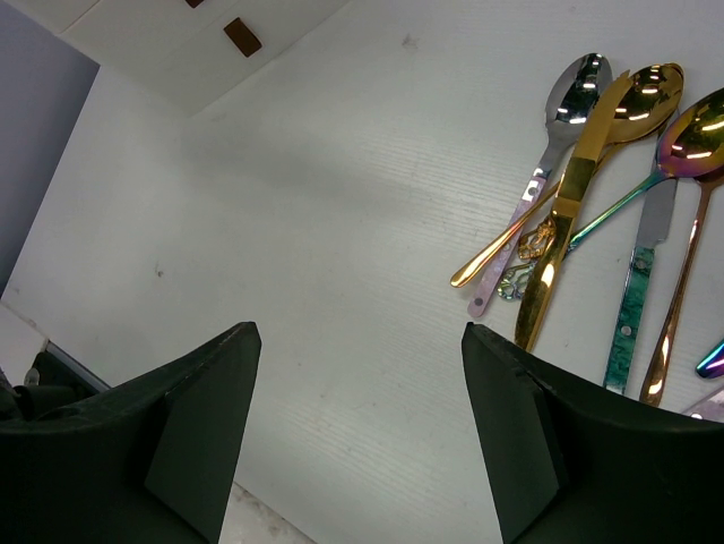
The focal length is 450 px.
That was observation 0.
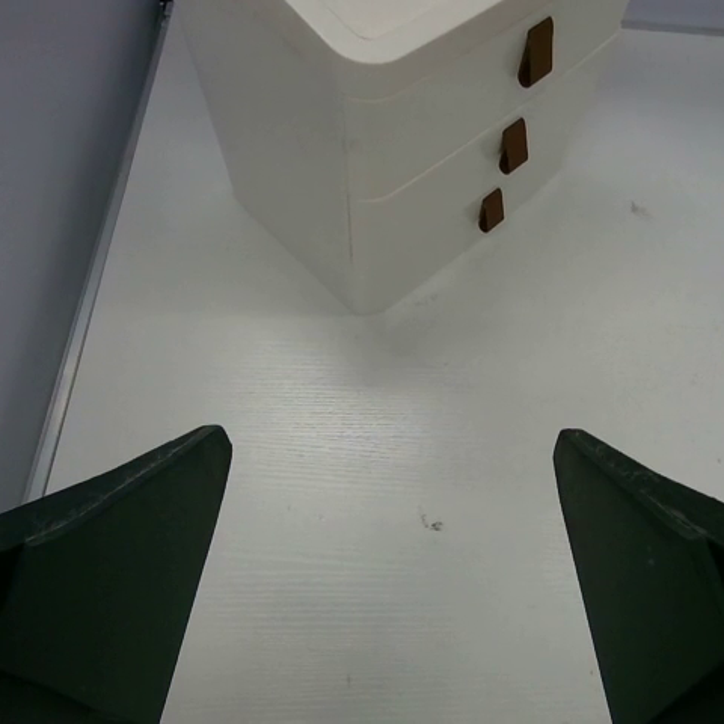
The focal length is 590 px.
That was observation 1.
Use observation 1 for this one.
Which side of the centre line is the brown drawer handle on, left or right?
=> Right.
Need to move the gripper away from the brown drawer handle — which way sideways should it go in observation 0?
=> Right.
